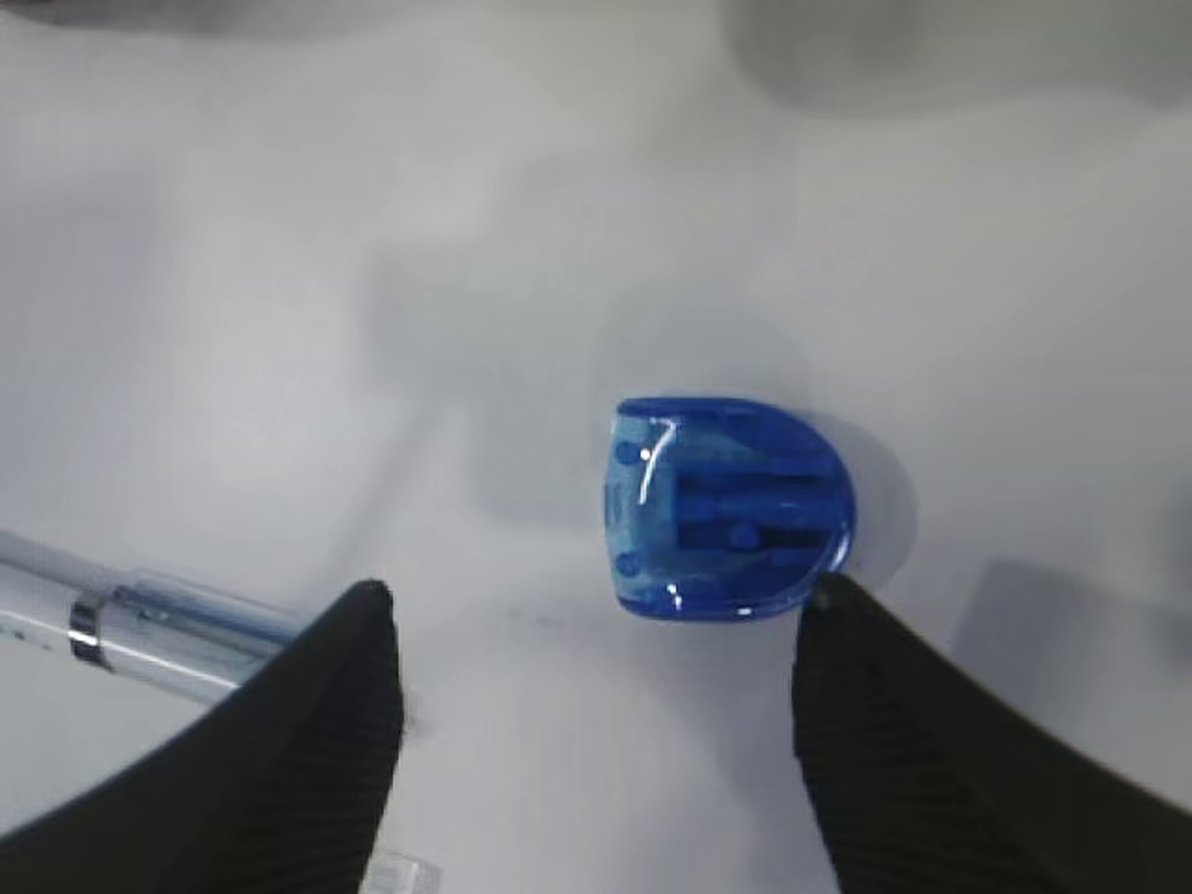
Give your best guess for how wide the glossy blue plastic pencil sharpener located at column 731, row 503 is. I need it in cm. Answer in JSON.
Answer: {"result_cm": 4.1}
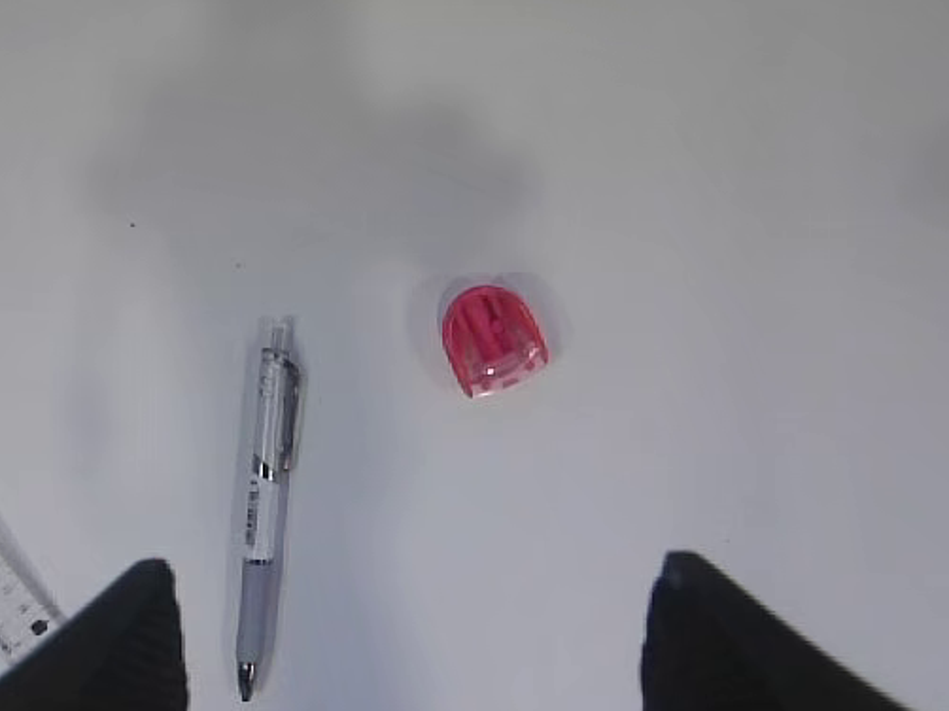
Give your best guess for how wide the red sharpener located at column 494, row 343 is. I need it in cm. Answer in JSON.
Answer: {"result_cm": 3.6}
